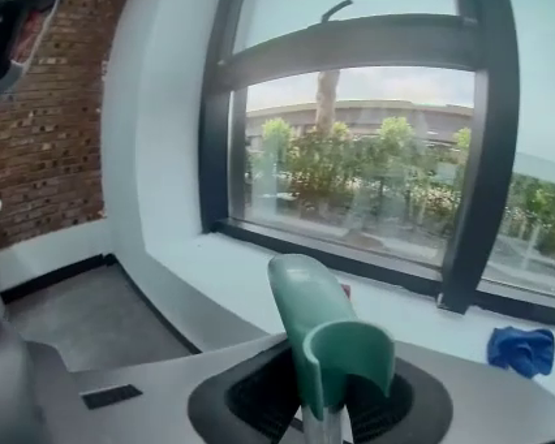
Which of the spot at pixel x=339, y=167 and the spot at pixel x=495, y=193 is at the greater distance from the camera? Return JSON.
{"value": "spot at pixel x=339, y=167"}
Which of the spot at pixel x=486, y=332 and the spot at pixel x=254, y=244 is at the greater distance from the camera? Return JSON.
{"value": "spot at pixel x=254, y=244"}
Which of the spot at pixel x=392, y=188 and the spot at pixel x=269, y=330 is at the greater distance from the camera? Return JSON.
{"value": "spot at pixel x=392, y=188"}
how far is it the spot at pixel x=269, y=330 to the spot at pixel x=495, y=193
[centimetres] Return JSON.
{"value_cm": 53.2}
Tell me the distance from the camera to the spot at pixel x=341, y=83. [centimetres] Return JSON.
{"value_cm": 51.2}
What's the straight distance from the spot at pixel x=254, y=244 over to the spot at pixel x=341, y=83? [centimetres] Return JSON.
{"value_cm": 61.9}
